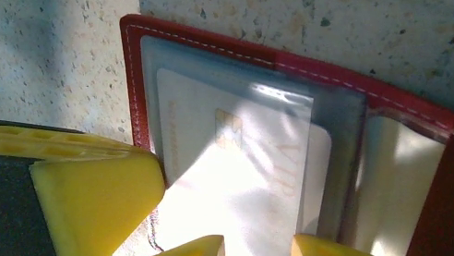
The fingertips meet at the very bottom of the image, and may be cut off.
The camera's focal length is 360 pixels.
Please tell me the depth of the pale card located at x=233, y=170 as seen from the camera. Answer in mm. 97 millimetres.
To get my fingers lined up with the pale card located at x=233, y=170, which way and how far do I move sideways? Answer in mm. Left: 7 millimetres.
wrist camera vertical offset from the gripper axis to the pale card located at x=233, y=170
Answer in mm. Up: 17 millimetres.
